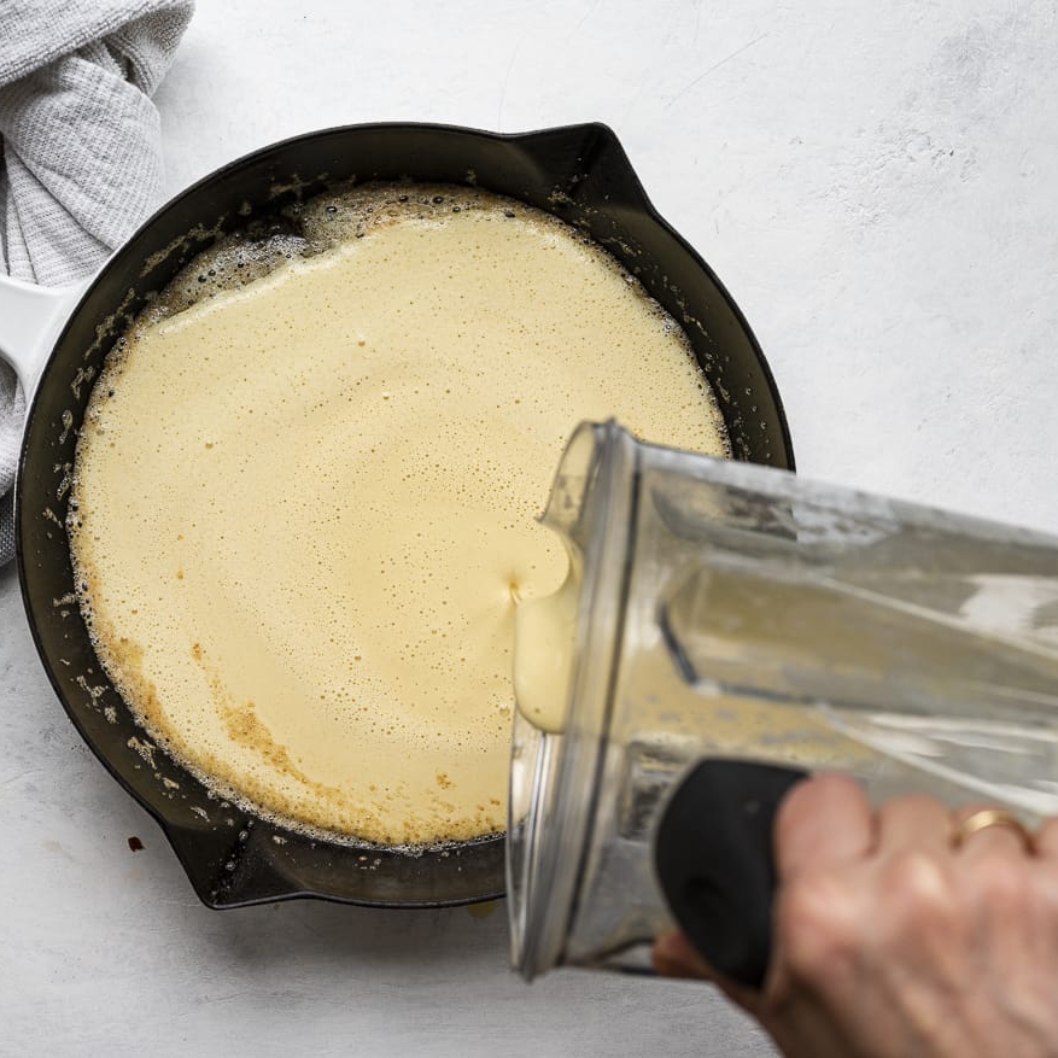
Find the depth of the cast iron skillet near (103, 317). Roughly 67cm
Please give distance of the cast iron skillet near (103, 317) from the black handle near (723, 863). Roughly 35cm
